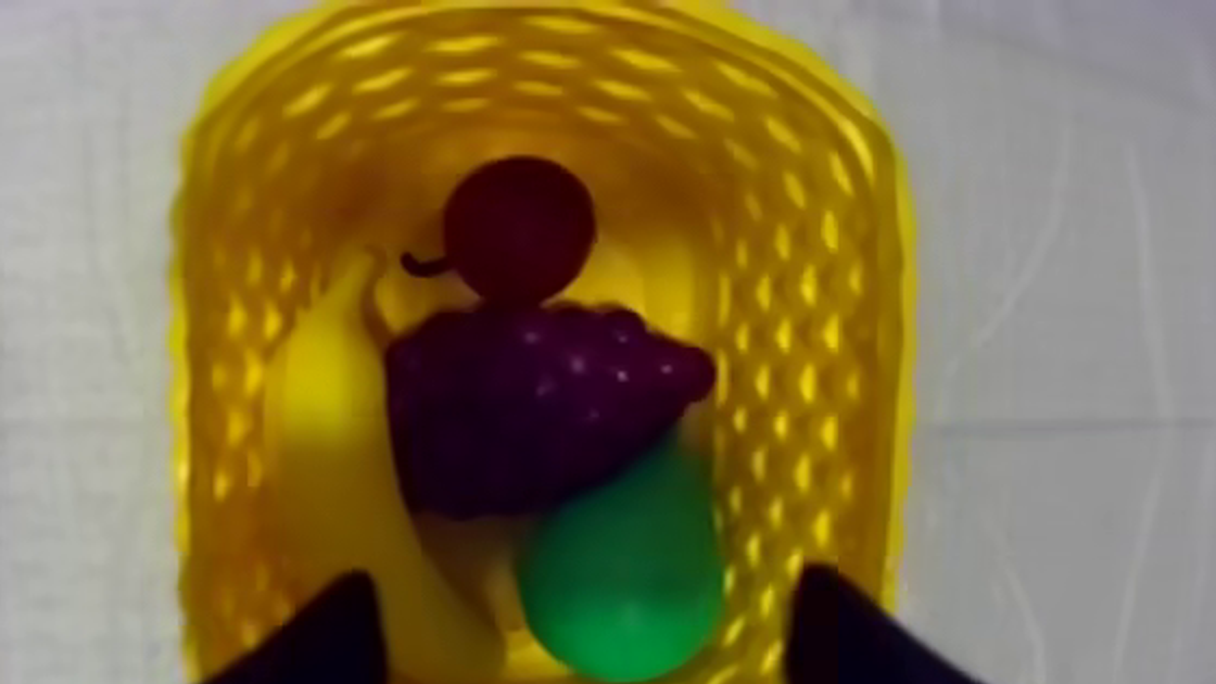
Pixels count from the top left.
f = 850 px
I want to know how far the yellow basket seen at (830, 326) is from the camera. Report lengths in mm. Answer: Its depth is about 236 mm.
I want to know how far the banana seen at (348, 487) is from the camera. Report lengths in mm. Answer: Its depth is about 211 mm.
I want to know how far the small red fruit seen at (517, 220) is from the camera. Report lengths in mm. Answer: Its depth is about 240 mm.
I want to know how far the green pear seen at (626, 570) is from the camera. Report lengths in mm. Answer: Its depth is about 234 mm.
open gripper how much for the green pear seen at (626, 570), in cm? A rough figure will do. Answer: Probably around 6 cm.
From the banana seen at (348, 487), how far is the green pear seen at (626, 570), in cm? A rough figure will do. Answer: The distance is about 8 cm.
